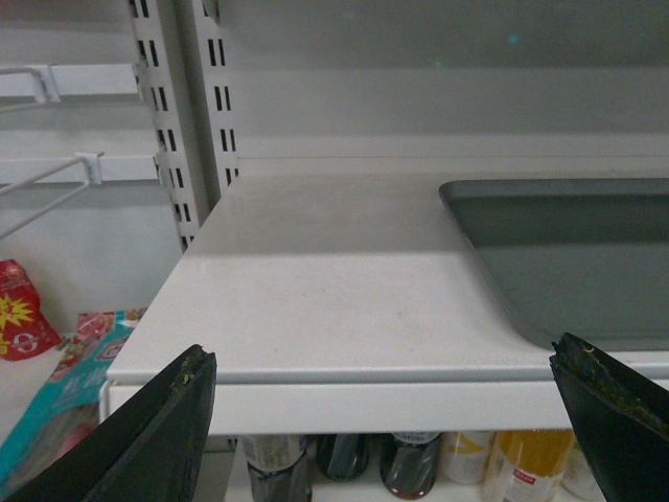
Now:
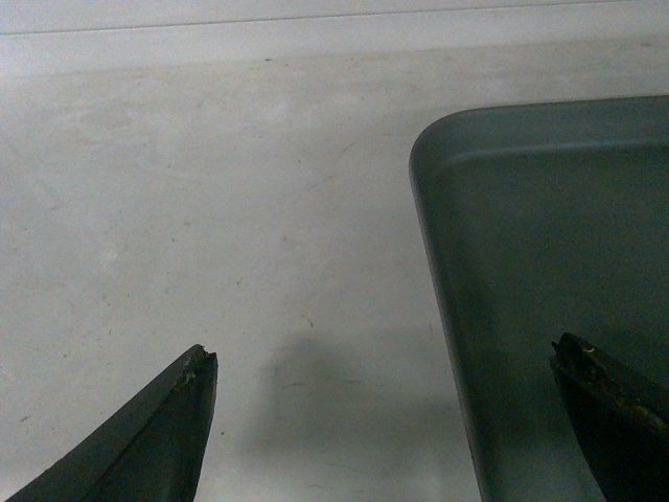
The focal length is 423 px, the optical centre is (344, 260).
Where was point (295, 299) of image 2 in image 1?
[405, 229]
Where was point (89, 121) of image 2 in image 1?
[304, 188]
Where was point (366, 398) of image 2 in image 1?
[433, 246]
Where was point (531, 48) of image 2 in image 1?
[490, 172]
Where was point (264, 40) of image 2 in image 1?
[374, 164]
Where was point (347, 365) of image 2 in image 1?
[426, 241]
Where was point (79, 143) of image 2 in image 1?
[304, 194]
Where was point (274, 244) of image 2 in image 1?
[394, 219]
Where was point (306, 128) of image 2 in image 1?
[397, 192]
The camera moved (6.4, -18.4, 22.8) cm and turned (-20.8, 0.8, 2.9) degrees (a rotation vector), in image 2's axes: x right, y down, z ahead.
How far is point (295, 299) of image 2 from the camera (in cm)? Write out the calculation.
Same point in image 1: (405, 229)
Lens distortion: small
Corrected for the turn = (405, 229) rotated by (20.8, -0.8, -2.9) degrees = (399, 60)
Parallax in y = 60 - 299 = -239 px
Pixels from centre = 60 - 260 = -200 px
Depth = (focal length · move down - pixels from centre · move ahead) / parallax = (423 · (-18.4) - (-200) · 22.8) / (-239) = (-7783.2 - (-4560)) / (-239) = -3223.2 / (-239) = 13.5 cm
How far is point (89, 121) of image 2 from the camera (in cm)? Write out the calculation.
Same point in image 1: (304, 188)
Lens distortion: small
Corrected for the turn = (304, 188) rotated by (20.8, -0.8, -2.9) degrees = (283, 14)
Parallax in x = 283 - 89 = 194 px
Pixels from centre = 283 - 344 = -61 px
Depth = (focal length · move right - pixels from centre · move ahead) / parallax = (423 · 6.4 - (-61) · 22.8) / 194 = (2707.2 - (-1390.8)) / 194 = 4098 / 194 = 21.1 cm
